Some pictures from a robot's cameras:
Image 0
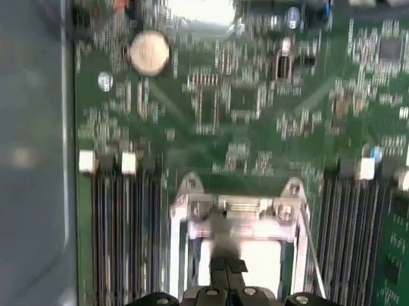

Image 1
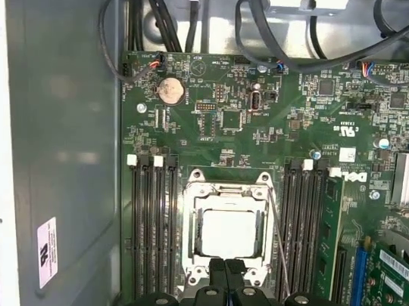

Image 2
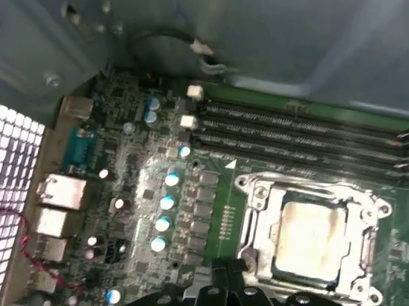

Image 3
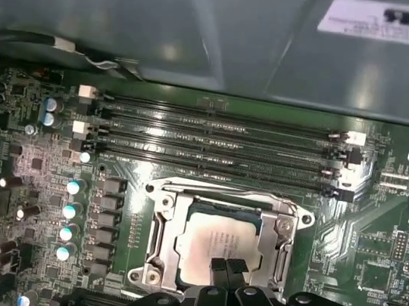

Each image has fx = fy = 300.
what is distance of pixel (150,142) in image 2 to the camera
Approx. 205mm.
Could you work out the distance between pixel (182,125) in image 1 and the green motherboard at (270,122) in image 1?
Approx. 71mm.
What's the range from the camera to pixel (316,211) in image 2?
Approx. 187mm.
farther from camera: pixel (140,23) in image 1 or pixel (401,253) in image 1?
Pixel (140,23) in image 1.
